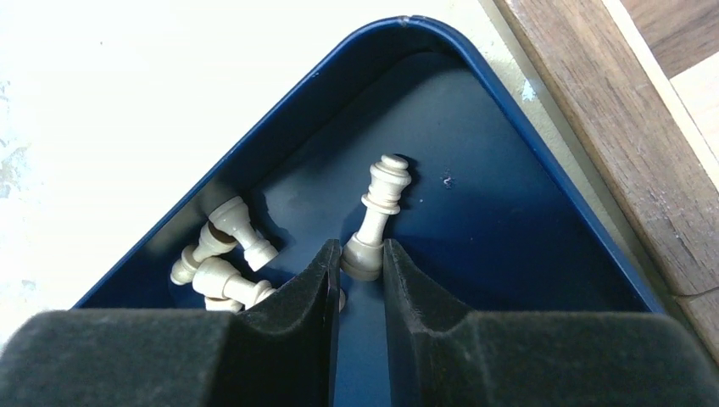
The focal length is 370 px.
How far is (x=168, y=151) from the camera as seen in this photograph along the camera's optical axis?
17.5 cm

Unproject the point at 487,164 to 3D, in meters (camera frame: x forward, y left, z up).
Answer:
(0.134, -0.044, 0.017)

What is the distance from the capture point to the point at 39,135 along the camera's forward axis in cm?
19.5

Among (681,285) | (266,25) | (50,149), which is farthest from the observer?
(50,149)

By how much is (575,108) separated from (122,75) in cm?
19.0

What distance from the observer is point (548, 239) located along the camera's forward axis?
13.4 centimetres

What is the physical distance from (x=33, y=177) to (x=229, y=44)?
0.148 m

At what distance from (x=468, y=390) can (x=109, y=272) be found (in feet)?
0.428

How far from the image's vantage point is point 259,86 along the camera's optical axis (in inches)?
6.07

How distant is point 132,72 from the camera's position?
17.0 centimetres

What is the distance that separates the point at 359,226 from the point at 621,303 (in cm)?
10.2

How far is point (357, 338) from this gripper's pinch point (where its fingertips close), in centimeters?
4.8

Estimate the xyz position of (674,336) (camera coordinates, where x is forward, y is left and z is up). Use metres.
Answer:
(0.033, -0.028, -0.011)

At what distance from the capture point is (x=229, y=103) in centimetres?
16.0

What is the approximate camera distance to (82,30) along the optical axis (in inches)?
6.74

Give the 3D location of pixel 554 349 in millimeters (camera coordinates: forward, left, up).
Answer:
(32, -16, -12)

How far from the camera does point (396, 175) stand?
0.133 m

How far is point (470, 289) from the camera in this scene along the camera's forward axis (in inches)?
5.81

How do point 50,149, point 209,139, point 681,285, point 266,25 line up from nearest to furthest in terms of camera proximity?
point 681,285 < point 266,25 < point 209,139 < point 50,149

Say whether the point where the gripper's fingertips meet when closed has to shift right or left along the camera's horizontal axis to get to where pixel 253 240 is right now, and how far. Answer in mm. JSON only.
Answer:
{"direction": "left", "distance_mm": 47}

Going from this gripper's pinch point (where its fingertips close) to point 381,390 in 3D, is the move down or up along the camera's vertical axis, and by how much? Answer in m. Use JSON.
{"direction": "down", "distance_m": 0.070}

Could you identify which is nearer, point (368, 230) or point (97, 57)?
point (368, 230)

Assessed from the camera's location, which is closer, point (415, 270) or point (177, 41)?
point (415, 270)

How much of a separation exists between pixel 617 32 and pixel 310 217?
12.1 centimetres

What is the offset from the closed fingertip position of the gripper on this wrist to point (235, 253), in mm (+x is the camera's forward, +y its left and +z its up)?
(22, 60, -5)

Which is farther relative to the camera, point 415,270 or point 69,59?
point 69,59

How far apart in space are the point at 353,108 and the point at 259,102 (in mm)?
43
